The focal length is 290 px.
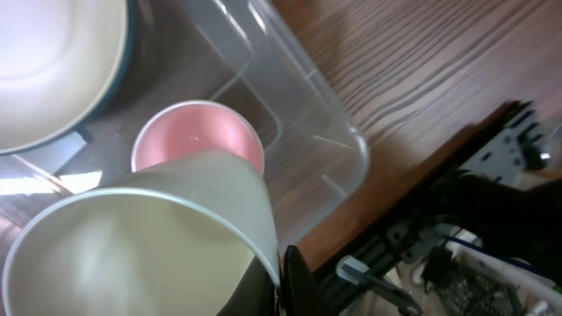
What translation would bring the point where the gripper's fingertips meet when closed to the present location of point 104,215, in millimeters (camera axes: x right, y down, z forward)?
(-70, -11, 19)

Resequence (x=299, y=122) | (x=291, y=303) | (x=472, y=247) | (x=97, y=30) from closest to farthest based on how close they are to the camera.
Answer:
(x=291, y=303), (x=97, y=30), (x=299, y=122), (x=472, y=247)

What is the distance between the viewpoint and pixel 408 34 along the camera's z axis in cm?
30.4

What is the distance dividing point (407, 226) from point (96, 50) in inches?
13.65

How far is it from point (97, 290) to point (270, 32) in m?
0.242

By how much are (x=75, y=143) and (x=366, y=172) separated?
29.3 cm

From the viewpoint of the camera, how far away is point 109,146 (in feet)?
0.841

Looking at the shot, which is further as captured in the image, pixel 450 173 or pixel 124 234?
pixel 450 173

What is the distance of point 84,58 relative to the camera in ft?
0.729

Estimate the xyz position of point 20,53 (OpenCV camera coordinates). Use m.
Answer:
(-0.205, -0.083, 0.222)

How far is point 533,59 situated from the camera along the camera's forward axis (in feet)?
1.160

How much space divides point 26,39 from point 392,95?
33.8 cm

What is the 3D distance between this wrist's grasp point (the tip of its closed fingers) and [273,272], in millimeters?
22

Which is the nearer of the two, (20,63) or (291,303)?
(291,303)

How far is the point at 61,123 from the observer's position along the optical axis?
0.634 feet

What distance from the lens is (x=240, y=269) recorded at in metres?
0.142

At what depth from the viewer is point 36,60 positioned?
225 mm

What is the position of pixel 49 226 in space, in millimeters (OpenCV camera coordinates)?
(-72, 21, 87)

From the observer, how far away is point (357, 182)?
332 millimetres

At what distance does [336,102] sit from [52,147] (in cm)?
26.8

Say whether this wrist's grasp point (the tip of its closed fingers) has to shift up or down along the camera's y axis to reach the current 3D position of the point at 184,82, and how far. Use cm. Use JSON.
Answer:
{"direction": "up", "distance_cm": 10.3}

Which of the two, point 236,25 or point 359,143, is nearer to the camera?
point 236,25

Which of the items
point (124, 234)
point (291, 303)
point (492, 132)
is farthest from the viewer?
point (492, 132)

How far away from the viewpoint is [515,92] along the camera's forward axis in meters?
0.359

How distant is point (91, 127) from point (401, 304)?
1.229 feet

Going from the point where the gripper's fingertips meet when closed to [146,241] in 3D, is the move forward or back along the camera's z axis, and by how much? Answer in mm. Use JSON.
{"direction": "forward", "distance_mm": 38}

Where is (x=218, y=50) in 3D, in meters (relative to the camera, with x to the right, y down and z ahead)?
(-0.059, -0.099, 0.261)
